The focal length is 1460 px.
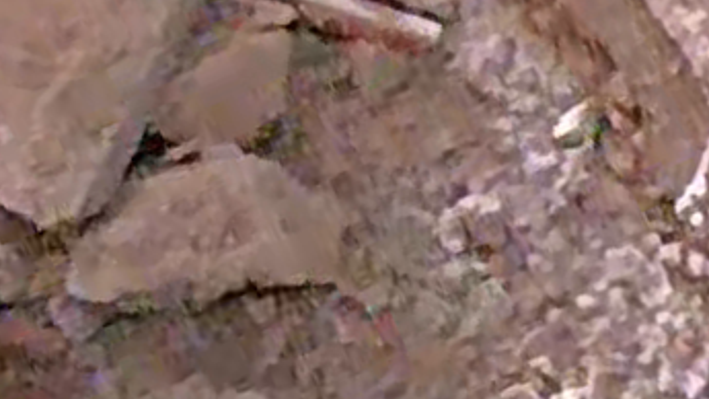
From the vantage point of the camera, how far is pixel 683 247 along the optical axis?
0.694 meters

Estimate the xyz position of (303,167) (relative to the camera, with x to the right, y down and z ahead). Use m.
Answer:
(-0.024, -0.015, 0.689)

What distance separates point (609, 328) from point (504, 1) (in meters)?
0.169

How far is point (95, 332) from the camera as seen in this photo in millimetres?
660

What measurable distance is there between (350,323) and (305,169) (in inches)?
2.98

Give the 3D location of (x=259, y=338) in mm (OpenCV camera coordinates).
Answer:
(-43, 63, 667)

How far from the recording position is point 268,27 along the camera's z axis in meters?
0.697

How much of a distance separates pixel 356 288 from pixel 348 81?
0.349ft

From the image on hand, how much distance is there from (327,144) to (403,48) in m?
0.062

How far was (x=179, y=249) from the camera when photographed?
2.171ft

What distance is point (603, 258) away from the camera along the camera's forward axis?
0.685 m

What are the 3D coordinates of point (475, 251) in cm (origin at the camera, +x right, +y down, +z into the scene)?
(5.6, 2.4, 68.6)

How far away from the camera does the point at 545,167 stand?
27.25 inches

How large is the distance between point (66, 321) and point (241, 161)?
0.108 meters

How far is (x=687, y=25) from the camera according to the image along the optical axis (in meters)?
0.556

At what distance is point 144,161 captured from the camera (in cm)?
66.0

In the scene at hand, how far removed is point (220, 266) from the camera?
66.4 centimetres

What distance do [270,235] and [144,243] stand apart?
0.188 feet
